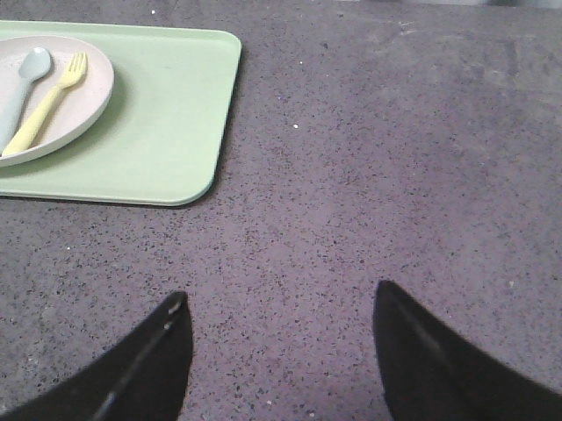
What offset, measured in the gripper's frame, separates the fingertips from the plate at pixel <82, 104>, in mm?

Left: 210 mm; up: 5 mm; forward: 362 mm

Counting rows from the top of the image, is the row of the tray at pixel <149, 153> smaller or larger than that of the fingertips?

Smaller

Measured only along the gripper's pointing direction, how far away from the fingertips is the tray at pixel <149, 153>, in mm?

Approximately 304 mm

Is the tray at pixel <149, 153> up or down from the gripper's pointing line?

Down

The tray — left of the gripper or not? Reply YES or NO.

YES

